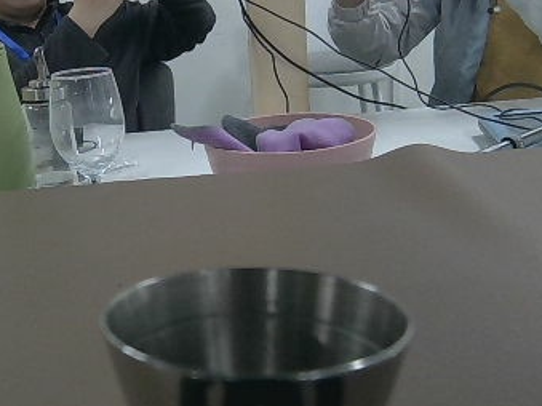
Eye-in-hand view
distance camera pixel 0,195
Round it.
65 cm, roughly.

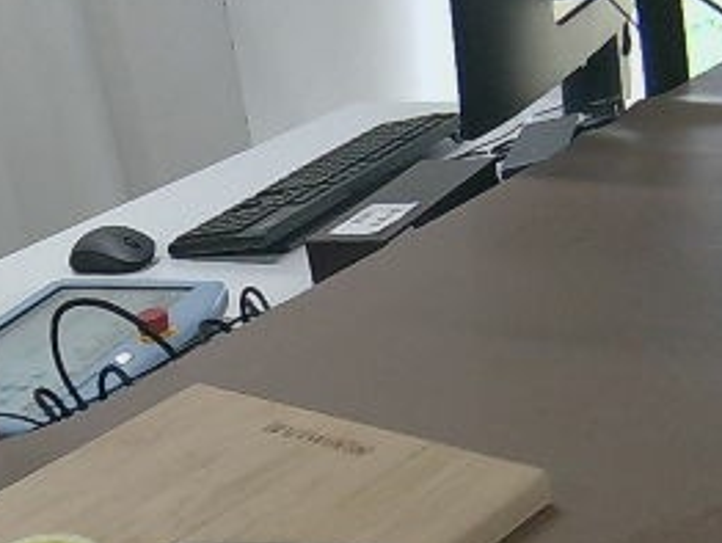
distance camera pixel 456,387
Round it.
72 cm, roughly.

